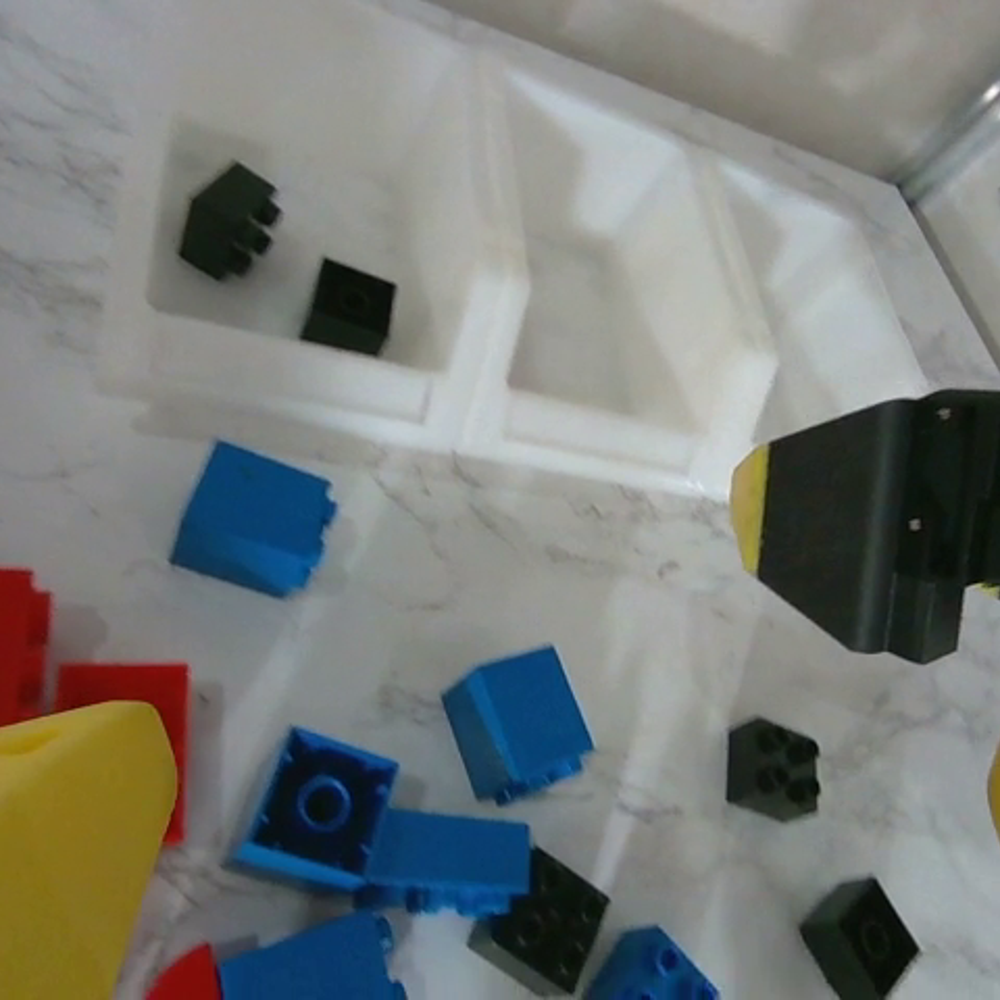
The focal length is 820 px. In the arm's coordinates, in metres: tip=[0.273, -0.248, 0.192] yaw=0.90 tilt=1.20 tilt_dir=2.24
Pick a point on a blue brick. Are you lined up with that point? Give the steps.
Blue brick: at (317, 821)
Where the gripper would land if lowered straight down: (247, 928)
Gap right in the picture ≈ 0.006 m
Gap up in the picture ≈ 0.021 m
Picture right, in the arm's axes = (cos(yaw), sin(yaw)) = (cos(0.90), sin(0.90)) = (0.622, 0.783)
Picture up, in the arm's axes = (-sin(yaw), cos(yaw)) = (-0.783, 0.622)
Move = gap right × picture right + gap up × picture up = 0.006 × (0.622, 0.783) + 0.021 × (-0.783, 0.622) = (-0.013, 0.018) m
New position = tip + move = (0.273, -0.248) + (-0.013, 0.018) = (0.260, -0.230) m
Distance to move = √((-0.013)² + 0.018²) = 0.022 m
Lined up (within 0.02 m)? 0.022 ≥ 0.02, so no
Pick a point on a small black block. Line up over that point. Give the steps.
Small black block: at (859, 942)
Where the gripper would land if lowered straight down: (247, 928)
Gap right in the picture ≈ 0.208 m
Gap up in the picture ≈ 0.008 m
Picture right, in the arm's axes = (cos(yaw), sin(yaw)) = (cos(0.90), sin(0.90)) = (0.622, 0.783)
Picture up, in the arm's axes = (-sin(yaw), cos(yaw)) = (-0.783, 0.622)
Move = gap right × picture right + gap up × picture up = 0.208 × (0.622, 0.783) + 0.008 × (-0.783, 0.622) = (0.123, 0.168) m
New position = tip + move = (0.273, -0.248) + (0.123, 0.168) = (0.396, -0.080) m
Distance to move = √(0.123² + 0.168²) = 0.208 m
Already lined up (within 0.02 m)? 0.208 ≥ 0.02, so no
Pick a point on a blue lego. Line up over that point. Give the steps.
Blue lego: at (257, 515)
Where the gripper would land if lowered straight down: (247, 928)
Gap right in the picture ≈ -0.029 m
Gap up in the picture ≈ 0.109 m
Picture right, in the arm's axes = (cos(yaw), sin(yaw)) = (cos(0.90), sin(0.90)) = (0.622, 0.783)
Picture up, in the arm's axes = (-sin(yaw), cos(yaw)) = (-0.783, 0.622)
Move = gap right × picture right + gap up × picture up = -0.029 × (0.622, 0.783) + 0.109 × (-0.783, 0.622) = (-0.103, 0.045) m
New position = tip + move = (0.273, -0.248) + (-0.103, 0.045) = (0.170, -0.203) m
Distance to move = √((-0.103)² + 0.045²) = 0.112 m
Already lined up (within 0.02 m)? 0.112 ≥ 0.02, so no
